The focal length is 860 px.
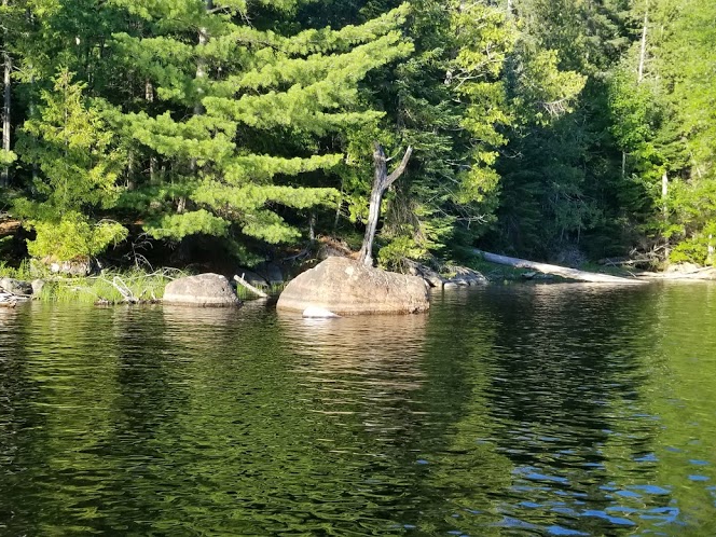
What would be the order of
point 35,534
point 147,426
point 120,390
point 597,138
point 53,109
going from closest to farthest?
point 35,534 < point 147,426 < point 120,390 < point 53,109 < point 597,138

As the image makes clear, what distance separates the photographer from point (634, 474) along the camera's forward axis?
10136 mm

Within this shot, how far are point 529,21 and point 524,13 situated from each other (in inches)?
87.1

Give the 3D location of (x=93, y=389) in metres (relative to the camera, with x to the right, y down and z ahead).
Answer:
(-4.41, 2.02, 14.17)

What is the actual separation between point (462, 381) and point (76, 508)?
890 cm

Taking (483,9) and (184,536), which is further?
(483,9)

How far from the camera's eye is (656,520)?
8558 mm

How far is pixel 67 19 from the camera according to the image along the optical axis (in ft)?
115

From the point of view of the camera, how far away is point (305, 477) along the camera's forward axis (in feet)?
31.8

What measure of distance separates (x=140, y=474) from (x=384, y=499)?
2.77 meters

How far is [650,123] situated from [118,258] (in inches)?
1755

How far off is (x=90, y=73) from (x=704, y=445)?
31480 mm

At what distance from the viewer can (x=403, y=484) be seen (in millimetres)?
9526

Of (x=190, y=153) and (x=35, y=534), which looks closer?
(x=35, y=534)

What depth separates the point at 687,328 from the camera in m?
25.9

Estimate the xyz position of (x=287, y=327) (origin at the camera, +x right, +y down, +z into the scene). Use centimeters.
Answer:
(-196, 163, 2375)

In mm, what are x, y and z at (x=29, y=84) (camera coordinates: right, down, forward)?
(-14132, -7916, 36477)

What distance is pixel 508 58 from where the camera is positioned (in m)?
51.4

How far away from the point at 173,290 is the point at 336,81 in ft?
33.4

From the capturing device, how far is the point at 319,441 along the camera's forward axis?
37.0ft

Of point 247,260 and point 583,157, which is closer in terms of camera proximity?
point 247,260

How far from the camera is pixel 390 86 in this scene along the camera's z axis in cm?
4225

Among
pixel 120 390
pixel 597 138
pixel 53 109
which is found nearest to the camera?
pixel 120 390
